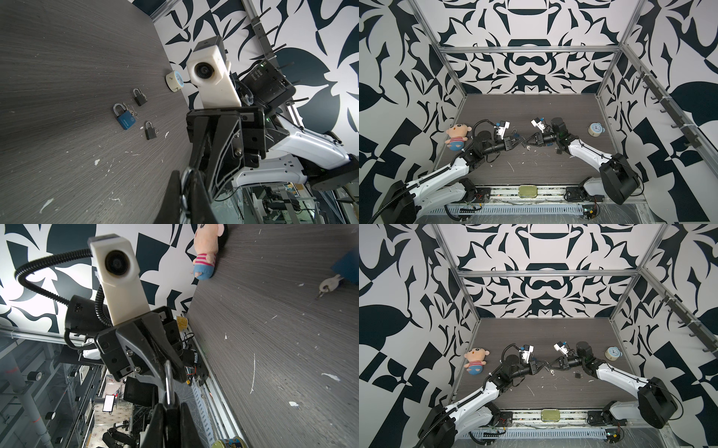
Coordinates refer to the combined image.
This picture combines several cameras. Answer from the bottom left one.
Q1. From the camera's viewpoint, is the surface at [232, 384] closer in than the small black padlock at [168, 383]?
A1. no

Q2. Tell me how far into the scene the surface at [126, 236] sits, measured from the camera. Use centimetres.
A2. about 50.9cm

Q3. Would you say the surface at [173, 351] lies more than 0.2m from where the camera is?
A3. no

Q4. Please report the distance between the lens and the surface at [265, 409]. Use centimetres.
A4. about 22.8cm

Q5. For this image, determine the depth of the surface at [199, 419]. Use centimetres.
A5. about 40.7cm

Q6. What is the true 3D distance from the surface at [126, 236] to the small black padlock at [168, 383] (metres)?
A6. about 0.616m

